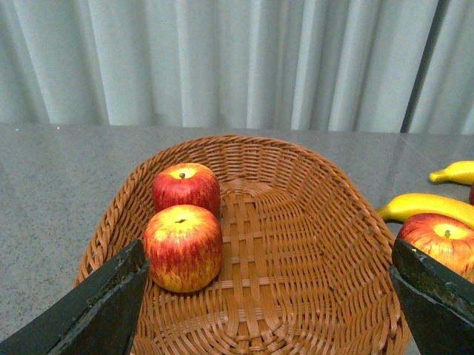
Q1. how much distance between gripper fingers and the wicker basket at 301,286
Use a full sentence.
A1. The wicker basket at 301,286 is located 185 mm from the end effector's fingertips.

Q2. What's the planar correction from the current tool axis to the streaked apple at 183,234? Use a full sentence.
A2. To center the streaked apple at 183,234 on the tool axis, the gripper moves 50 mm to the left and 81 mm down.

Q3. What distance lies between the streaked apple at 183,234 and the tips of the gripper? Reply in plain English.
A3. Distance from the fingertips to the streaked apple at 183,234: 140 mm.

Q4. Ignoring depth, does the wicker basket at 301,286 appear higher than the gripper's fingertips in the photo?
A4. No.

